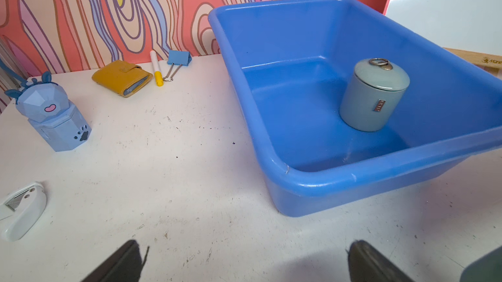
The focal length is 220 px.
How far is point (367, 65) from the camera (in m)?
0.336
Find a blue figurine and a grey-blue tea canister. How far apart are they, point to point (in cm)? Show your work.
Blue figurine: at (51, 120), depth: about 31.6 cm
Grey-blue tea canister: at (374, 96), depth: about 32.5 cm
Offset in the image plane: about 47.3 cm
Depth offset = 32.5 - 31.6 = 0.9 cm
Distance = sqrt(offset in the image plane^2 + depth offset^2) = sqrt(47.3^2 + 0.9^2) = 47.3 cm
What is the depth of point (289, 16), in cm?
45.7
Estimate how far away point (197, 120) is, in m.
0.396
